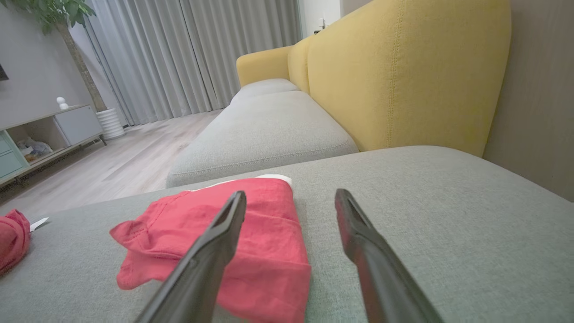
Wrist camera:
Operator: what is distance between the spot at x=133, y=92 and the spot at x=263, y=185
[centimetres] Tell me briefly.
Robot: ~400.5 cm
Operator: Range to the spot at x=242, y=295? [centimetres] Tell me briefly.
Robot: It's about 16.4 cm away.
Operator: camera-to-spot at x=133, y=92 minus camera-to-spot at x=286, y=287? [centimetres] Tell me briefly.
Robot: Roughly 310.3 cm farther from the camera.
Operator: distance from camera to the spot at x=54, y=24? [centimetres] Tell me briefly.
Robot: About 227.9 cm from the camera.
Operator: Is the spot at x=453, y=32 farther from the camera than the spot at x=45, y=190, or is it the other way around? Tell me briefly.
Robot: The spot at x=45, y=190 lies farther out.
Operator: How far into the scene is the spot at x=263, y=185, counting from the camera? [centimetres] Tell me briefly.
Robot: It's 27.0 cm away.
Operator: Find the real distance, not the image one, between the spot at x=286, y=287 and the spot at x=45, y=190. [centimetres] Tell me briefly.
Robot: It's about 236.9 cm.
